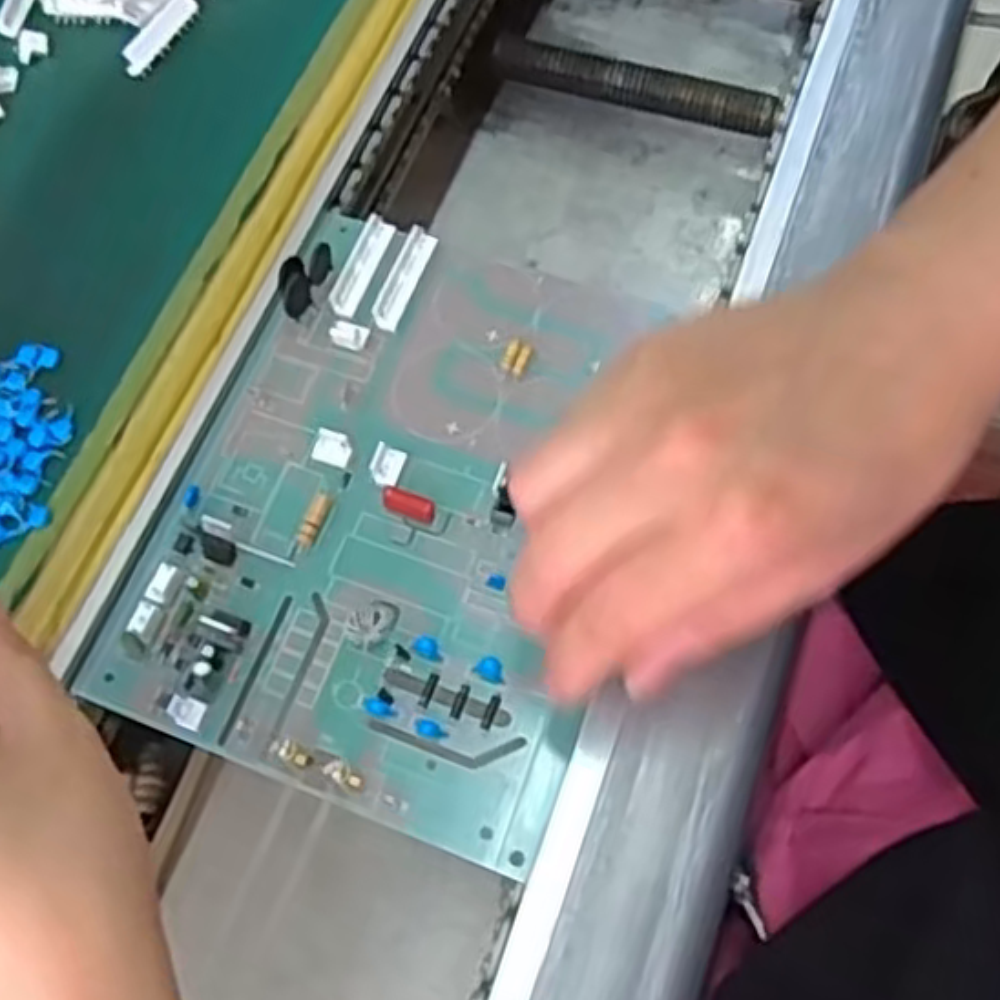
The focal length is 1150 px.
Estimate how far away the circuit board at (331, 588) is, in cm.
36.3
